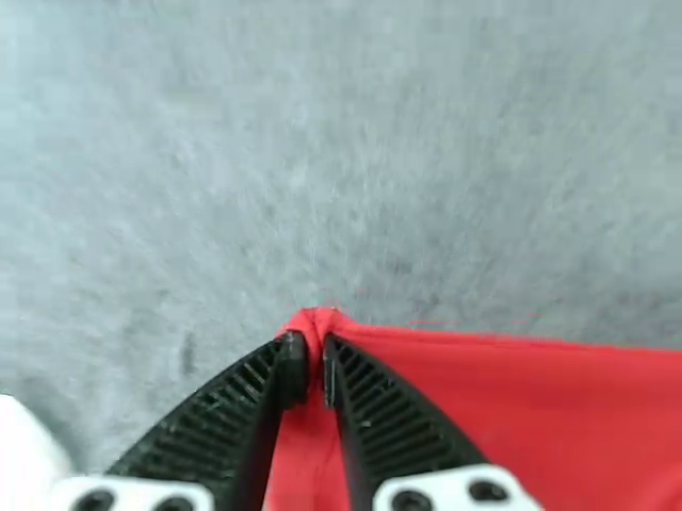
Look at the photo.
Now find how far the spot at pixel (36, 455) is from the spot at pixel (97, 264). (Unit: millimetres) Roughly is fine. Approx. 78 millimetres
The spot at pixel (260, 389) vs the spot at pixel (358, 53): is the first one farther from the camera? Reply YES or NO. NO
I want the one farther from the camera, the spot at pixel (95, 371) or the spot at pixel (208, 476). The spot at pixel (95, 371)
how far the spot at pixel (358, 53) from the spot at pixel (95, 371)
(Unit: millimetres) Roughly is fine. Approx. 189 millimetres
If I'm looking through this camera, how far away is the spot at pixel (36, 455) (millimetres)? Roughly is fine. Approx. 183 millimetres
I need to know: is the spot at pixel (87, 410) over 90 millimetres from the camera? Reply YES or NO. YES
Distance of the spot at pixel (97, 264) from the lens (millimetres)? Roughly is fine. Approx. 214 millimetres
